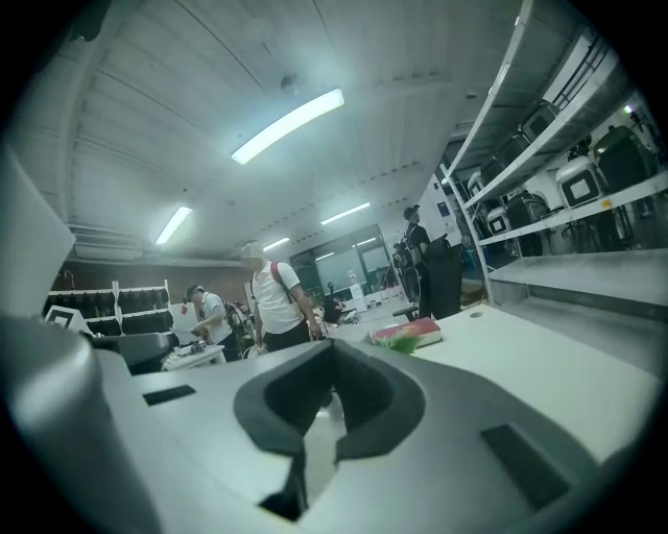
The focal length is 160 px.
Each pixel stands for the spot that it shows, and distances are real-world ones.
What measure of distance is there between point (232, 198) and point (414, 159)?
134.49 inches

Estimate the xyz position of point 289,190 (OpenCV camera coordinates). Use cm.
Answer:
(-76.7, -133.7, 259.9)

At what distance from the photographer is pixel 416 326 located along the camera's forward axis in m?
0.582

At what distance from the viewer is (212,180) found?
1.703 m

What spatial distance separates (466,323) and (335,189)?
309.7 cm

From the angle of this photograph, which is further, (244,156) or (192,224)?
(192,224)

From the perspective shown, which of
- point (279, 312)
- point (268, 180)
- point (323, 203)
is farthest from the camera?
point (323, 203)

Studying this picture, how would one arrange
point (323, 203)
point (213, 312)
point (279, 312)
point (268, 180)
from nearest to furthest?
point (279, 312) < point (213, 312) < point (268, 180) < point (323, 203)

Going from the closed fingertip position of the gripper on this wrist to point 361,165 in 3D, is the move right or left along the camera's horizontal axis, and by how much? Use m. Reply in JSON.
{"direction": "right", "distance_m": 0.511}

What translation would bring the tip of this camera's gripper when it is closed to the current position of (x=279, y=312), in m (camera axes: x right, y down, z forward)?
(-0.397, 0.306, 1.022)

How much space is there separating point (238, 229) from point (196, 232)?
920 millimetres

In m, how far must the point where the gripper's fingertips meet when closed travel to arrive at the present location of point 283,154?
2.355

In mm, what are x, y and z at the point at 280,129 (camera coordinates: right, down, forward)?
(-464, -1200, 1098)

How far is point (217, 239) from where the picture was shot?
3.261 metres

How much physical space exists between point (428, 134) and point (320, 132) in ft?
5.846

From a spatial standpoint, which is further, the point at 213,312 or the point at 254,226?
the point at 254,226

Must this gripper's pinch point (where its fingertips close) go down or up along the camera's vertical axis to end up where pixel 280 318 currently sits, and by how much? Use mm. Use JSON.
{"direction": "down", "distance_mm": 355}

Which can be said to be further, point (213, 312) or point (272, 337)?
point (213, 312)

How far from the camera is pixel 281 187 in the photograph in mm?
2438

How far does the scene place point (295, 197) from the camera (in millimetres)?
2877

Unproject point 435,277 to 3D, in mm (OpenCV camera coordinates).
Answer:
(852, 107, 1160)

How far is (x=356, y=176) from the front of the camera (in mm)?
2740

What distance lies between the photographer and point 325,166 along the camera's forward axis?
88.80 inches

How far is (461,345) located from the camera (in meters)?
0.395

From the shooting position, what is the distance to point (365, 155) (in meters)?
2.221

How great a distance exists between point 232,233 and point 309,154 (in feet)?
8.462

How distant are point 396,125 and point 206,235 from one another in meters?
4.077
